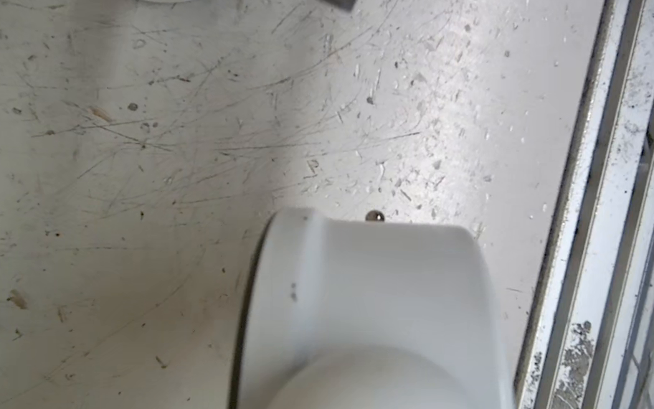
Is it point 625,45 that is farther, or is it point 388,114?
point 625,45

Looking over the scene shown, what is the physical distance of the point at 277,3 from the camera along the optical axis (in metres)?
0.212

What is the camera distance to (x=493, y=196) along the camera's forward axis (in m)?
0.233

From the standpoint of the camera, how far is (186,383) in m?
0.211

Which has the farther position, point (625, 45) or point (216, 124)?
point (625, 45)

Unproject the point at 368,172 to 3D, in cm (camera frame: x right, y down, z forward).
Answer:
(2.0, -1.4, 22.2)

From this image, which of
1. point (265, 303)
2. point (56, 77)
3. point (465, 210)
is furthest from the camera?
point (465, 210)

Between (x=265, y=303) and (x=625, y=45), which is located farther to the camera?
(x=625, y=45)

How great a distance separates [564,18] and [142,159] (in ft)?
0.692

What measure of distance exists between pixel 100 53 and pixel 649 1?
267 millimetres

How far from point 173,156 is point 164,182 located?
1.1 centimetres

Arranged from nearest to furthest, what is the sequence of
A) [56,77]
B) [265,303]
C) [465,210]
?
[265,303]
[56,77]
[465,210]

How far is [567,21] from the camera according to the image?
0.237 meters

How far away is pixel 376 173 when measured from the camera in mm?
222

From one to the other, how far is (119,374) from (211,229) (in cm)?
6.8

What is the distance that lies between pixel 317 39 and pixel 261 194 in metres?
0.069

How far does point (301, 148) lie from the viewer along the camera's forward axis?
0.216 metres

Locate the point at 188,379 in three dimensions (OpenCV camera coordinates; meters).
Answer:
(-0.058, 0.071, 0.212)

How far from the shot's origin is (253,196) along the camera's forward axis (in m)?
0.214

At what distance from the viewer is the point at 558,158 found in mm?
239

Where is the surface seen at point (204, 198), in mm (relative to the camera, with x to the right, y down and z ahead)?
(-51, -2, 210)

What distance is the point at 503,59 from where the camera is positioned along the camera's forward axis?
0.232 metres
